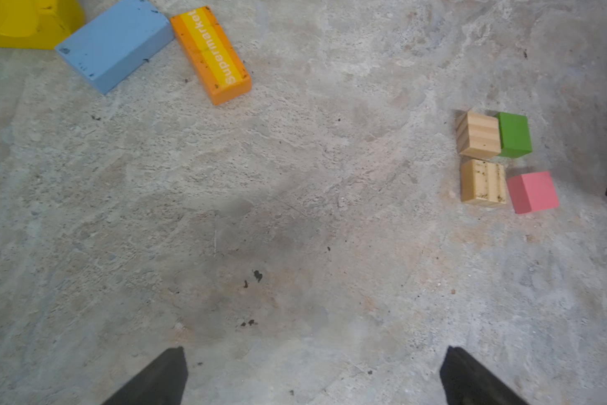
**Question:** If this photo were placed immediately to the left of another photo, would the blue block near (114, 42) be closer to the join than to this photo's outer edge?
**Answer:** No

**Question:** To make the blue block near (114, 42) bump the orange block near (212, 55) by a sideways shove, should the shove go leftward or rightward, as the camera sees it?
**Answer:** Rightward

**Question:** To slide the orange block near (212, 55) away from the centre of the photo, which side of it should I push, right or left?
**Answer:** Right

